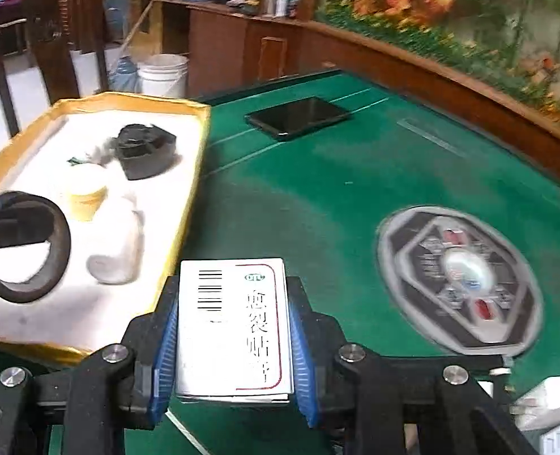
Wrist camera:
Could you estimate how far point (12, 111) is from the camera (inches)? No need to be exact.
roughly 23 inches

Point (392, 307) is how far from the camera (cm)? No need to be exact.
roughly 26 centimeters

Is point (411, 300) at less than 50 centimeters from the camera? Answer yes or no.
yes

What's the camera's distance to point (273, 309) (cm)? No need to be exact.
roughly 11 centimeters

